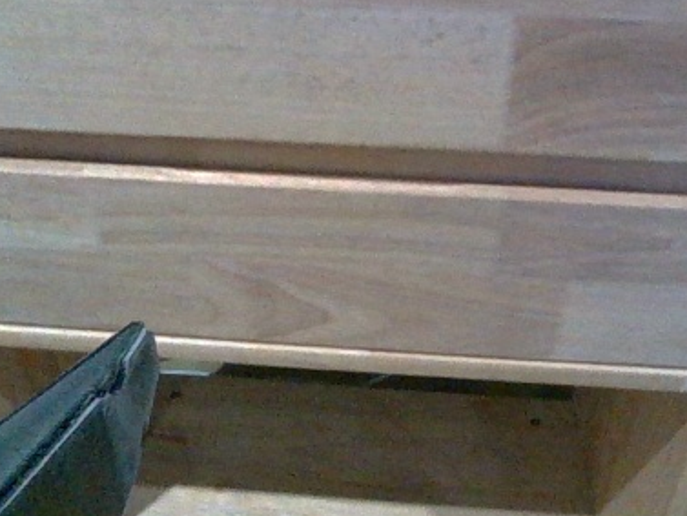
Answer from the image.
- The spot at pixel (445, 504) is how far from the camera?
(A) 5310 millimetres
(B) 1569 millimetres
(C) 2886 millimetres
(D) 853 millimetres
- (D) 853 millimetres
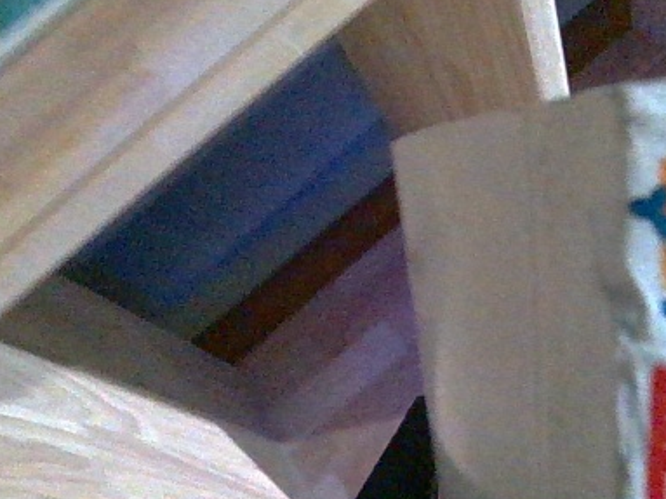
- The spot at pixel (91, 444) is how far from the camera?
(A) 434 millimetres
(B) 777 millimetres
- (A) 434 millimetres
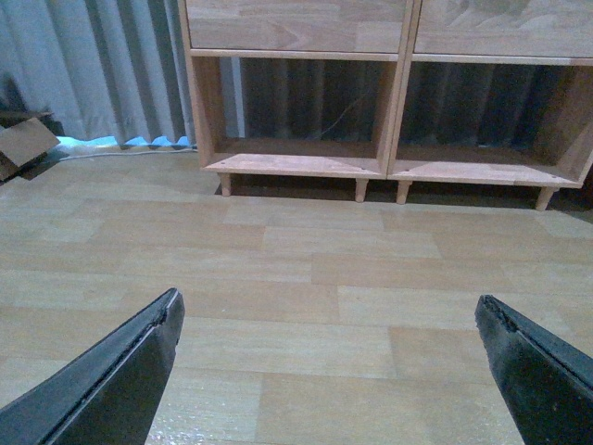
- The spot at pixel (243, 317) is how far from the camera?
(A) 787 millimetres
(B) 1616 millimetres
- (A) 787 millimetres
